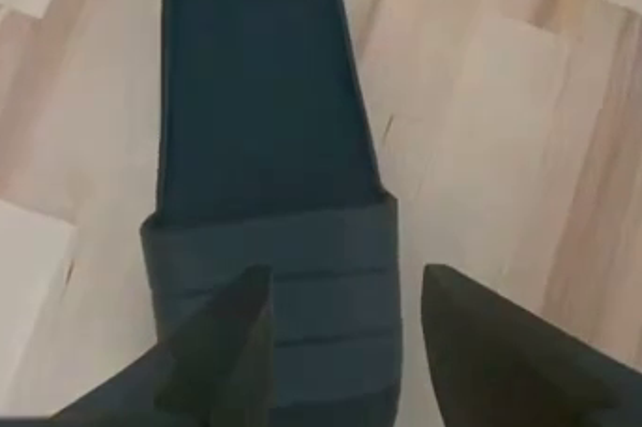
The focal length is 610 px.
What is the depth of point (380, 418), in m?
0.225
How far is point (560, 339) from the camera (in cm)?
7.6
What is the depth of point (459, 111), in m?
0.277
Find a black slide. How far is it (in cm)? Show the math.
Pixel: (264, 176)
Opposite edges: (144, 223), (397, 212)
Span in the image = √((397 − 144)² + (223 − 212)²) = 253 px
Physical span ≈ 8.8 cm
Depth = focal length × physical span ÷ span in the image = 610 × 8.8 ÷ 253 = 21.2 cm
